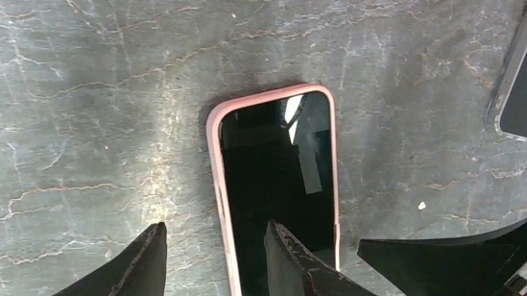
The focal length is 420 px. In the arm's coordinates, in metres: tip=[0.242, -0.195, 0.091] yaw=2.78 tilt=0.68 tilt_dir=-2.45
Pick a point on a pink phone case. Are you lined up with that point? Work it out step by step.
Pink phone case: pixel (295, 89)
Going straight down, the gripper lands at: (160, 174)
Error right in the image ≈ 0.076 m
Error up in the image ≈ 0.043 m
Image right, in the arm's axes = (cos(yaw), sin(yaw)) = (cos(2.78), sin(2.78)) = (-0.935, 0.354)
Image up, in the arm's axes = (-sin(yaw), cos(yaw)) = (-0.354, -0.935)
Move = error right × image right + error up × image up = 0.076 × (-0.935, 0.354) + 0.043 × (-0.354, -0.935) = (-0.086, -0.013) m
Goal = tip + move = (0.242, -0.195) + (-0.086, -0.013) = (0.156, -0.208) m
Length of the move = √((-0.086)² + (-0.013)²) = 0.087 m
Lined up (within 0.02 m)? 0.087 ≥ 0.02, so no
